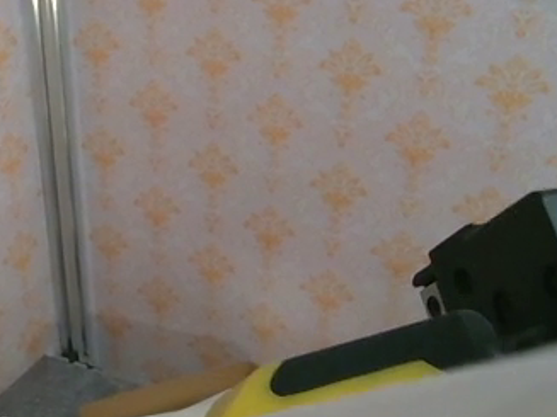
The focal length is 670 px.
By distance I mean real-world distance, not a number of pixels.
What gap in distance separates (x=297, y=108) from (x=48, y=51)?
286mm

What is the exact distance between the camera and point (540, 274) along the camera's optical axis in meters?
0.133

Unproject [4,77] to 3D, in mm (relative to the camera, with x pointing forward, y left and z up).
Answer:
(696, 295, 142)

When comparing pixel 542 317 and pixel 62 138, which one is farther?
pixel 62 138

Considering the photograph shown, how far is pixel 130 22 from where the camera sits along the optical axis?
0.703 meters

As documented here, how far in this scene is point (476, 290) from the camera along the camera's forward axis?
0.499 ft

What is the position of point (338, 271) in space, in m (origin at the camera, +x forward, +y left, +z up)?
(0.734, -0.062, -0.068)

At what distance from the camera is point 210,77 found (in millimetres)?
696

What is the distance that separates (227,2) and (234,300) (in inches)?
13.43

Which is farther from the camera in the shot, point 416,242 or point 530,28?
point 416,242

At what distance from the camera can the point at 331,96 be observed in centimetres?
66.2

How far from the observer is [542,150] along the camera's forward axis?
616mm

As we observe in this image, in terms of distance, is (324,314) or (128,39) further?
(324,314)

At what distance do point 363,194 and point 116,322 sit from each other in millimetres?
396

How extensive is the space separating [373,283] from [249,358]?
0.201m

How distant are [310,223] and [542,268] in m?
0.592

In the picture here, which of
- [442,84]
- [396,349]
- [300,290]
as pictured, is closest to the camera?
[396,349]

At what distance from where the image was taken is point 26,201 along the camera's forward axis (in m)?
0.770

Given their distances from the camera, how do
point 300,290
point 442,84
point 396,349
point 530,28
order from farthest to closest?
1. point 300,290
2. point 442,84
3. point 530,28
4. point 396,349

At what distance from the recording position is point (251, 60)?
0.675 m

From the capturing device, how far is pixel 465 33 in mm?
599

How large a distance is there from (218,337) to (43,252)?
24.7 cm

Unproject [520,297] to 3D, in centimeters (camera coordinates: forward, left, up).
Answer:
(13.9, -4.8, -1.8)
